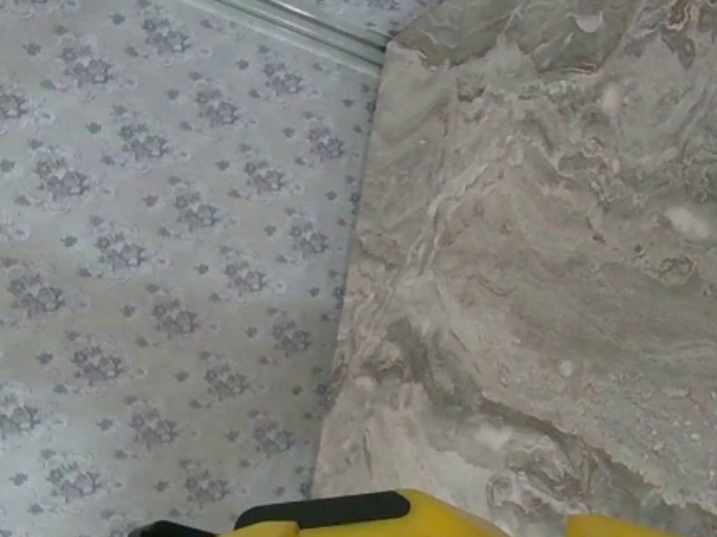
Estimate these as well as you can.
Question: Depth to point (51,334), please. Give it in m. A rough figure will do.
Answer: about 0.66 m

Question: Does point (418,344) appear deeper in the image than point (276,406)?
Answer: no

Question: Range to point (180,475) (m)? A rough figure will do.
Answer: about 0.71 m

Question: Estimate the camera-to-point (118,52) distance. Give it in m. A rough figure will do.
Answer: about 0.70 m

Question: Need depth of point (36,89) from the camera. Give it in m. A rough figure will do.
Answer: about 0.67 m

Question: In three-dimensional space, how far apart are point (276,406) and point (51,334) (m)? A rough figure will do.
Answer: about 0.24 m

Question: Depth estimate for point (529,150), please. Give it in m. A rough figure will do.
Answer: about 0.47 m

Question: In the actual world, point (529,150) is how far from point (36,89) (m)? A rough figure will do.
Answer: about 0.48 m

